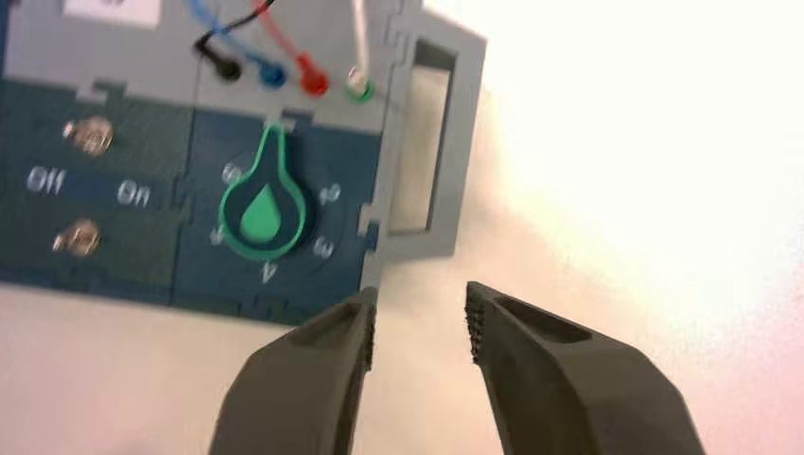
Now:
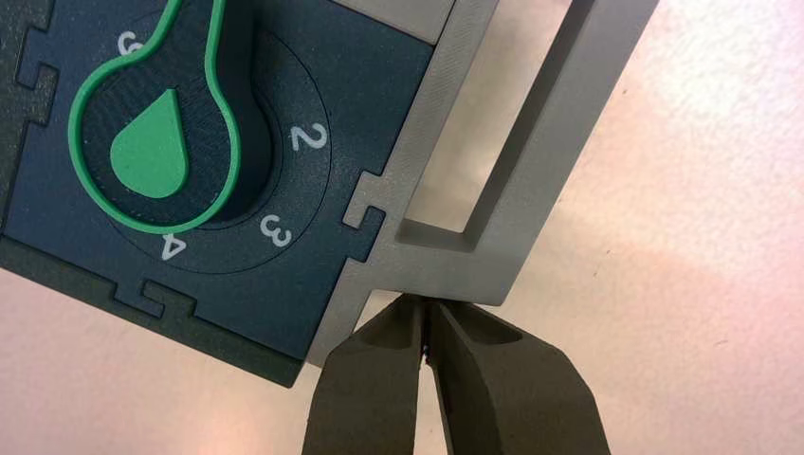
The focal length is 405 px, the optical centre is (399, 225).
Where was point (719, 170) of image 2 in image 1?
[619, 308]
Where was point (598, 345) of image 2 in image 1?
hidden
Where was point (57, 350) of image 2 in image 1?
[145, 344]
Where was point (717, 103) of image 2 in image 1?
[623, 267]
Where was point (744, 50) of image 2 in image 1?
[642, 240]
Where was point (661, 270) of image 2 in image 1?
hidden
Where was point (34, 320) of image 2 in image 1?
[136, 319]
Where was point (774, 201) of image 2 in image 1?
[649, 334]
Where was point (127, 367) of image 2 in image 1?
[194, 366]
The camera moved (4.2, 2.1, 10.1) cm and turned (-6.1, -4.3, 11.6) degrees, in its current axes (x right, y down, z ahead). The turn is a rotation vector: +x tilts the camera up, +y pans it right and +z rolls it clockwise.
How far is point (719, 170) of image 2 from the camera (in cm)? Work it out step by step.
Same point in image 1: (619, 308)
Lens distortion: small
Corrected for the turn = (619, 308) rotated by (6.1, 4.3, -11.6) degrees = (666, 217)
Shift in x = 666 - 719 = -53 px
Pixels from centre = 666 - 399 = 267 px
Depth = (focal length × move right - pixels from centre × move ahead) / shift = (405 × 4.2 - 267 × 10.1) / (-53) = (1701 - 2696.7) / (-53) = -995.7 / (-53) = 18.8 cm
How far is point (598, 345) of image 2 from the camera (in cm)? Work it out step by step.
Same point in image 1: hidden, so can't triangulate
Estimated depth ≈ 21.0 cm
